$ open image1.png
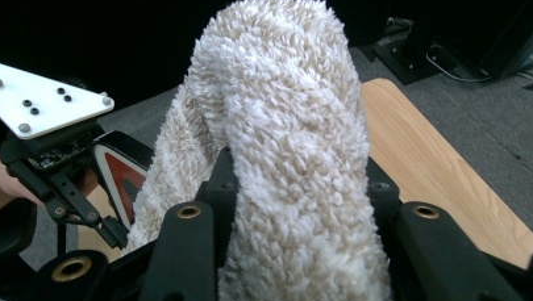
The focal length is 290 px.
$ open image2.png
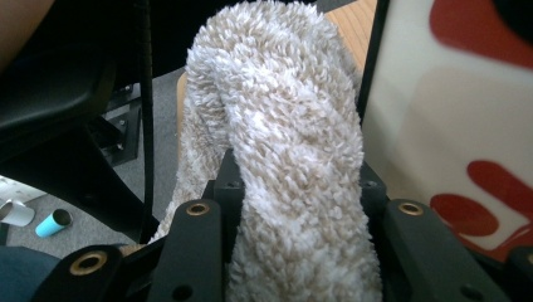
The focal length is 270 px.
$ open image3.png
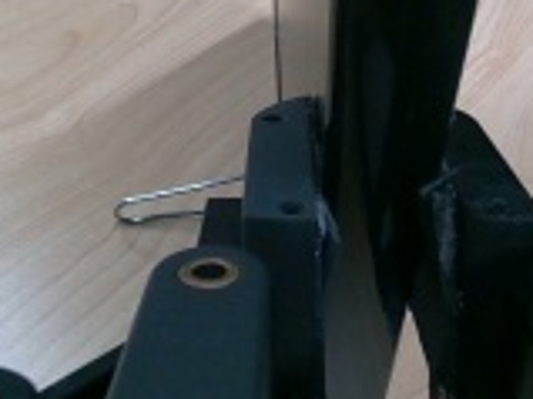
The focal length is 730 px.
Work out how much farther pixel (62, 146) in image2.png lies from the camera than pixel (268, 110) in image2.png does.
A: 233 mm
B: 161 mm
B: 161 mm
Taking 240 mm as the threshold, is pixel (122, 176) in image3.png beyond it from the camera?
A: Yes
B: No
A: Yes
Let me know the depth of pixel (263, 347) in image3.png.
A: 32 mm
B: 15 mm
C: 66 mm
C: 66 mm
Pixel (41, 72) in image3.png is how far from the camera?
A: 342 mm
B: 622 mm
A: 342 mm
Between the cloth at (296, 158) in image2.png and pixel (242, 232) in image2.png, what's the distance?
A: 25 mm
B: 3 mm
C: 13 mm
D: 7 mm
A: 25 mm
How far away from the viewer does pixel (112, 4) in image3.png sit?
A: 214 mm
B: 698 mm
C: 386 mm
C: 386 mm
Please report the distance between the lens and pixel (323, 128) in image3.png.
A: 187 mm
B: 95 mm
B: 95 mm
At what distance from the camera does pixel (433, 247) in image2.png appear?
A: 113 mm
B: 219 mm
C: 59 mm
C: 59 mm
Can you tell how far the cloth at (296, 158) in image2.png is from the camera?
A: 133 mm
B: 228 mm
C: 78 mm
C: 78 mm
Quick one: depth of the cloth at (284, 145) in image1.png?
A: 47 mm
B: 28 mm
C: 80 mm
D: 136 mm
C: 80 mm
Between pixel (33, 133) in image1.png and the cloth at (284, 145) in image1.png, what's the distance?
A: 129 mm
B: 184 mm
B: 184 mm
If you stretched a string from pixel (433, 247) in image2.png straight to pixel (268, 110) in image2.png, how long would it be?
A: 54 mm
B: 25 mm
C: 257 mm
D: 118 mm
A: 54 mm
